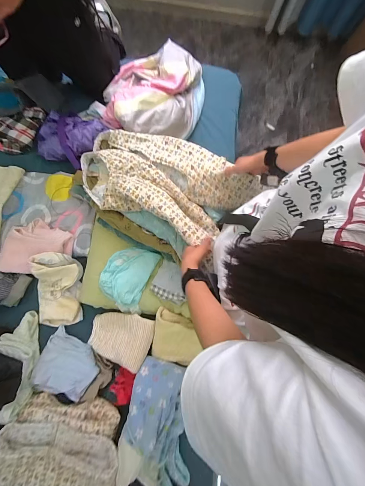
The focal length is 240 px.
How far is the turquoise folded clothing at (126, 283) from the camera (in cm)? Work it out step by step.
Edge pixels: (145, 249), (121, 311)
True size ≈ 20.5 cm
Size in the image = √((145 - 121)² + (311 - 249)²) = 66 px
Depth = focal length × true size / size in the image = 240 × 20.5 / 66 = 74.5 cm
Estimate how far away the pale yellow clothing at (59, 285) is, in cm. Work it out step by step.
Edge pixels: (55, 252), (55, 327)
True size ≈ 23.8 cm
Size in the image = 327 - 252 = 75 px
Depth = focal length × true size / size in the image = 240 × 23.8 / 75 = 76.2 cm
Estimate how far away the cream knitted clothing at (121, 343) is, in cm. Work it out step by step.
Edge pixels: (92, 326), (149, 349)
True size ≈ 18.7 cm
Size in the image = √((149 - 92)² + (349 - 326)²) = 61 px
Depth = focal length × true size / size in the image = 240 × 18.7 / 61 = 73.6 cm
